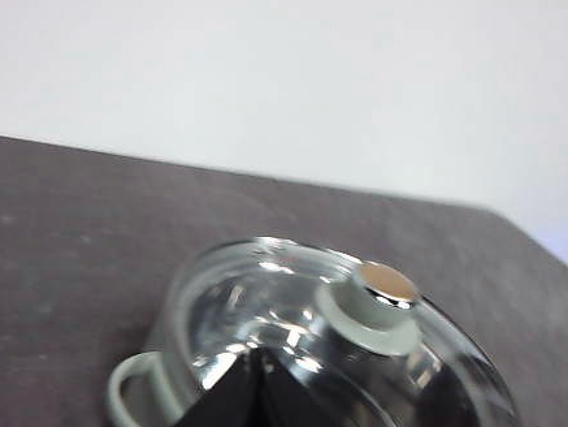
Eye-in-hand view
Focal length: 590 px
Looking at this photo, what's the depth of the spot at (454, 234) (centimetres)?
about 98.9 cm
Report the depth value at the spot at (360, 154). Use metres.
about 1.025 m
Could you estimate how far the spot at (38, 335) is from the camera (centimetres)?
about 47.8 cm
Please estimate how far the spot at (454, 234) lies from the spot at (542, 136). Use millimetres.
about 348 mm
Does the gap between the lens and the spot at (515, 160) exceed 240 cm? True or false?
false
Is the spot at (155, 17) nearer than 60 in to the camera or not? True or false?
true
